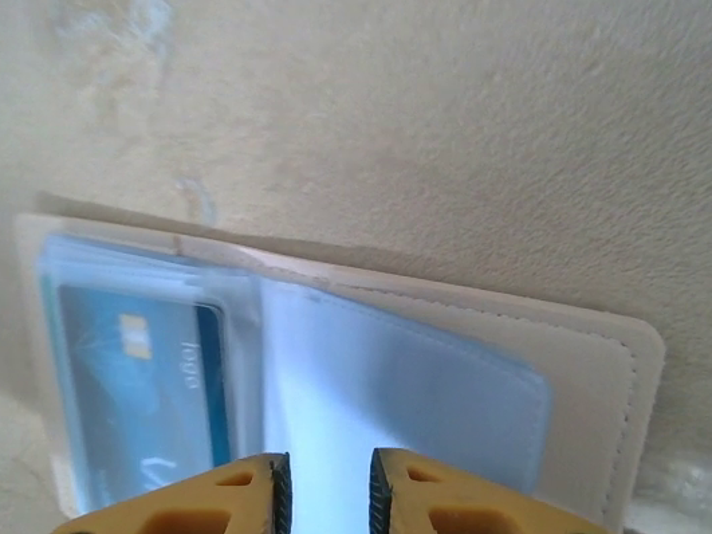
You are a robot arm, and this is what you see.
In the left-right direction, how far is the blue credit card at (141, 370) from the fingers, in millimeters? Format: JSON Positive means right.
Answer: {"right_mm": -48}
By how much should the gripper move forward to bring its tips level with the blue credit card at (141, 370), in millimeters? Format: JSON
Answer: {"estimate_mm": 39}
